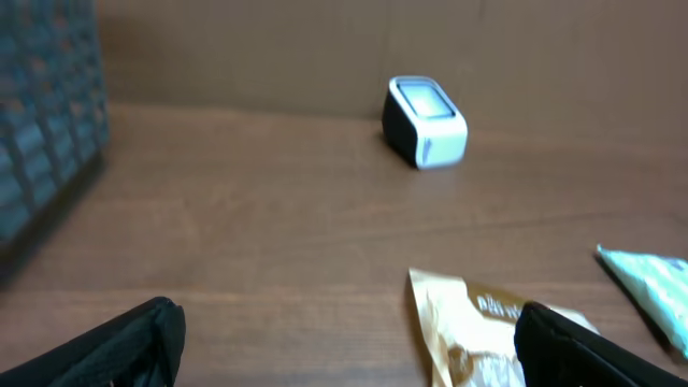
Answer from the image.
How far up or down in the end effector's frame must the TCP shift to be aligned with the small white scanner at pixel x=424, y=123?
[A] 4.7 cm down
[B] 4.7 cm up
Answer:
A
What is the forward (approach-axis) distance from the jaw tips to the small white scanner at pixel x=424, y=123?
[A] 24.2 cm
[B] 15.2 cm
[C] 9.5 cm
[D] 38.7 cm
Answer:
D
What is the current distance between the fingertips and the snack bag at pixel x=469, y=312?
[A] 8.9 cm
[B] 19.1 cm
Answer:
B
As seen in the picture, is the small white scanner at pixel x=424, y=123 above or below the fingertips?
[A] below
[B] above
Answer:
B
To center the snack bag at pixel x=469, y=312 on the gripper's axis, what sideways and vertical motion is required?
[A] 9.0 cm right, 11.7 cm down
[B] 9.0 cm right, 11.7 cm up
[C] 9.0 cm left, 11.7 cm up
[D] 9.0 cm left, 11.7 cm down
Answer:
A
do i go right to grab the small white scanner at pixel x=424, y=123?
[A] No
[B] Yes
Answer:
B
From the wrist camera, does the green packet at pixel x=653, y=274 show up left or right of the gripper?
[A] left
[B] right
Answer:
B
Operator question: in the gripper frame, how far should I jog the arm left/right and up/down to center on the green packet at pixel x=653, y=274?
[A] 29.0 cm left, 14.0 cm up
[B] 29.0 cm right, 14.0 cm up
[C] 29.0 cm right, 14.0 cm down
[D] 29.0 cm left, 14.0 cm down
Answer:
C
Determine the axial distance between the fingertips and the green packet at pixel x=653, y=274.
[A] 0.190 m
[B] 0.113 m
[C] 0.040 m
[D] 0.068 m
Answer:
A
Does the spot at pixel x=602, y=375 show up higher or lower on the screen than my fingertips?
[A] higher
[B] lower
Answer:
B
